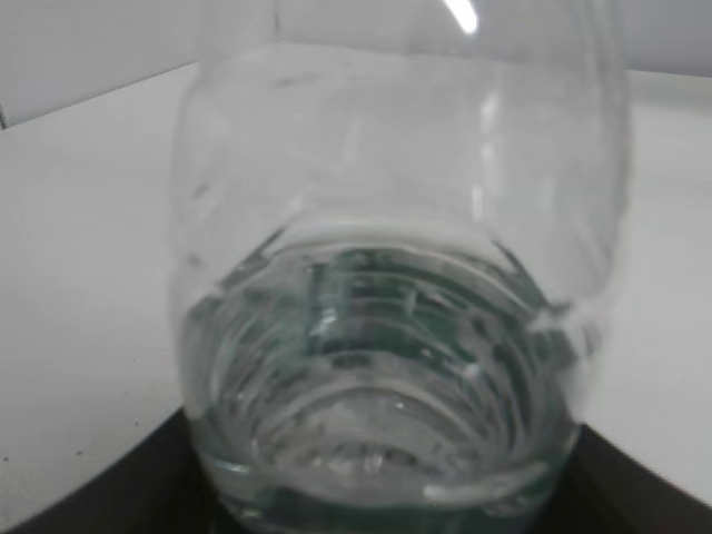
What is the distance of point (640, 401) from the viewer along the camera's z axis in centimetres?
18.3

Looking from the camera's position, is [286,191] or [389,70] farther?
[389,70]

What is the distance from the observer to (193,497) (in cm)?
7.9

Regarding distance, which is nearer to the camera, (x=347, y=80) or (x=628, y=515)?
(x=628, y=515)

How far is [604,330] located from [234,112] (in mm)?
301

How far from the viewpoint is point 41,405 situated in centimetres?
17.7

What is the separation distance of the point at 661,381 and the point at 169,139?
333mm

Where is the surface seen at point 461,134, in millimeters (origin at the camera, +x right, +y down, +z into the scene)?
(76, -83, 395)

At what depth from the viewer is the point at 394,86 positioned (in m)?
0.452

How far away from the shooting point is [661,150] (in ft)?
1.255

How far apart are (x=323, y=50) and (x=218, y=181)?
237 millimetres

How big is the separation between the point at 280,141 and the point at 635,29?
432 mm

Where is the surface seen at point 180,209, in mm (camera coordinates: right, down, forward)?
(-95, -21, 296)

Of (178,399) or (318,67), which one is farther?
(318,67)

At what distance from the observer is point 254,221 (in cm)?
28.9

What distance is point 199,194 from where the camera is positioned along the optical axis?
12.25 inches

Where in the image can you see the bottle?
[389, 334]

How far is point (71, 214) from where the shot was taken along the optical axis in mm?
290
